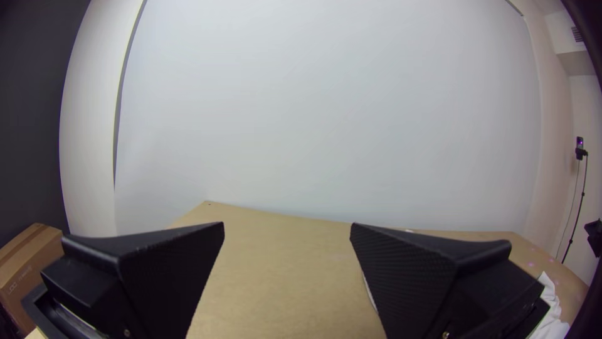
> i need the depth for the point at x=256, y=63
I need it in cm.
~52.0 centimeters.
> So how far away from us is the point at x=327, y=34 in this picture (cm)?
~49.5 centimeters.
> How much further from the camera does the point at x=108, y=224 appear to be than the point at x=429, y=142 (cm)?
~11.9 centimeters.
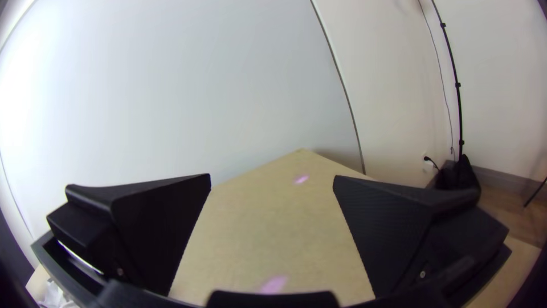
> i need the depth for the point at x=204, y=146
I need it in cm.
~55.1 centimeters.
> So how far away from us is the point at x=210, y=242 in this picture (cm)?
~29.0 centimeters.
> How much further from the camera does the point at x=355, y=16 appear to be than the point at x=314, y=251 (cm)?
~45.2 centimeters.
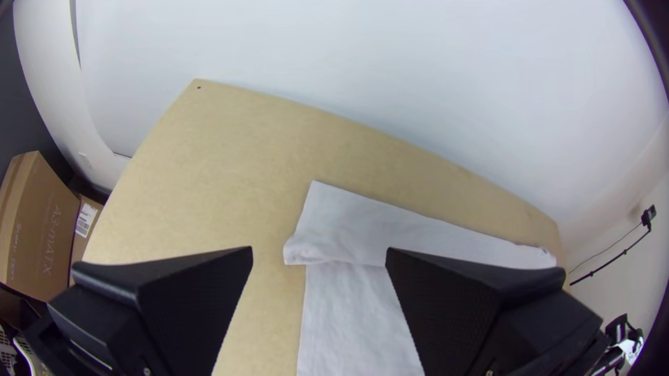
> i need the depth for the point at x=355, y=219
I need it in cm.
~31.9 centimeters.
> So how far away from us is the point at x=415, y=160 in this picture (cm)?
~43.2 centimeters.
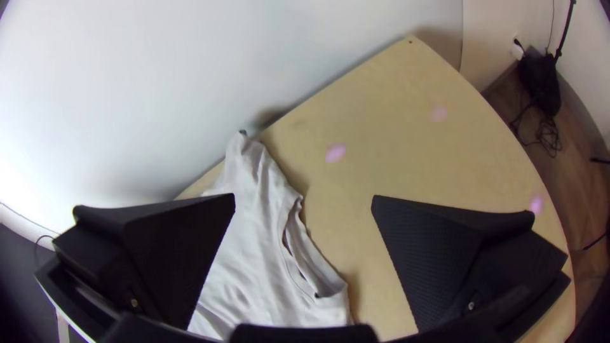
> i need the depth for the point at x=396, y=158
I need it in cm.
~31.3 centimeters.
> So how far away from us is the point at x=172, y=124 in this picture (cm)?
~39.9 centimeters.
